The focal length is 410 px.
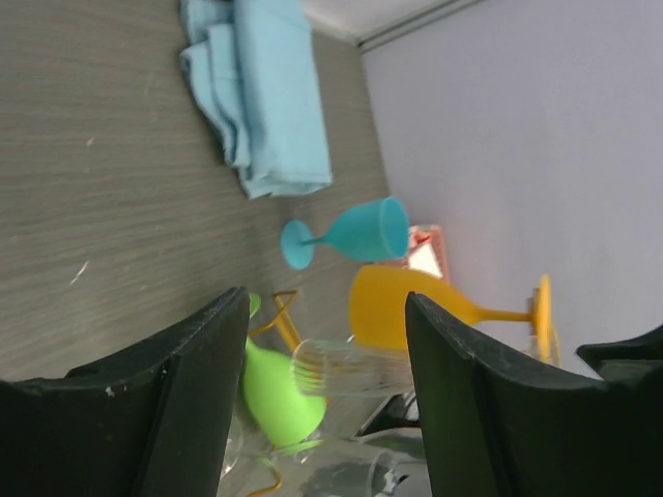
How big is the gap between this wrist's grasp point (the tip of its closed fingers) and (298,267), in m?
0.468

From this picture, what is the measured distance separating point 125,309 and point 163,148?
178mm

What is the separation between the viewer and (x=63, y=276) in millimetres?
348

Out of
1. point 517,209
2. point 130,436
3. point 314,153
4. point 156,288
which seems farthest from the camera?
point 517,209

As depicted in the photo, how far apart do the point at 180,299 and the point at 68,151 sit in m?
0.178

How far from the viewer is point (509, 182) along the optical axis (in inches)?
32.92

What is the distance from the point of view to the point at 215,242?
0.491 meters

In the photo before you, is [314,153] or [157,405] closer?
[157,405]

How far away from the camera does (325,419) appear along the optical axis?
2.045 feet

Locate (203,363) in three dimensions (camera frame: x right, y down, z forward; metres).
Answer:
(-0.029, 0.026, 0.091)

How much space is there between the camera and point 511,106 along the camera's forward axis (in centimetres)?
80.6

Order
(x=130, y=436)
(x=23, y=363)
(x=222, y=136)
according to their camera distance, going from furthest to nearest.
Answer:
(x=222, y=136) > (x=23, y=363) > (x=130, y=436)

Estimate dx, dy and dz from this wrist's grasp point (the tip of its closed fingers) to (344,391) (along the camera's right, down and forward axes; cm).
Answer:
(1.4, 11.3, 22.3)

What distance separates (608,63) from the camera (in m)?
0.709

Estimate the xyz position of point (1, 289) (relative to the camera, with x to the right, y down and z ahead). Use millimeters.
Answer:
(-256, 31, 311)

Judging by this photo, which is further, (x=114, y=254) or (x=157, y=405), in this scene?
(x=114, y=254)

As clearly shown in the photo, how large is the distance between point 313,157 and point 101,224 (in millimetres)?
303

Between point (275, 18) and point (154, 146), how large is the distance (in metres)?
0.249

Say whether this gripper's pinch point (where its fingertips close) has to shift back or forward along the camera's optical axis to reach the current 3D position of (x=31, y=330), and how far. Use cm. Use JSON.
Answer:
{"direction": "forward", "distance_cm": 17.3}

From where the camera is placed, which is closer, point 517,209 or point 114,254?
point 114,254

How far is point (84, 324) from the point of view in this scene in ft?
1.168

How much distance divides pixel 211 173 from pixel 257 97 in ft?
0.366

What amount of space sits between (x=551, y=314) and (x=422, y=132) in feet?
1.572

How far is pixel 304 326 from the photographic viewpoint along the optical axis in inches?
23.97

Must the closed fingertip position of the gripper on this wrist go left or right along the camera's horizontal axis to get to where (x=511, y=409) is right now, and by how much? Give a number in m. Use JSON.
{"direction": "right", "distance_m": 0.029}

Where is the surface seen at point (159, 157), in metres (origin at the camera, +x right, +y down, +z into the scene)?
(-0.188, -0.100, 0.440)

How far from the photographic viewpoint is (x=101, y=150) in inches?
15.26
